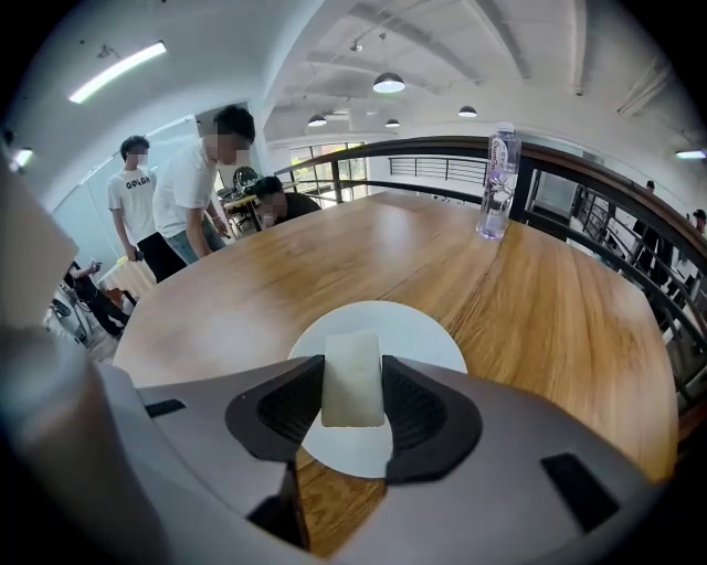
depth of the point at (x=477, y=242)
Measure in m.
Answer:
about 0.275 m
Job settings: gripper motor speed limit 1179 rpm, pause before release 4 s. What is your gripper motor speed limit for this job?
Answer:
1179 rpm
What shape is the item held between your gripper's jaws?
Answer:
It is a rectangular block.
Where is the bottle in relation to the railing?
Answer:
The bottle stands on the tabletop right next to the dark railing.
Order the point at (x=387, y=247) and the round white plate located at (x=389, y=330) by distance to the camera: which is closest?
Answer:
the round white plate located at (x=389, y=330)
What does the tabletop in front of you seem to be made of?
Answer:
It seems to be made of wood, or something with a wood-grain finish.
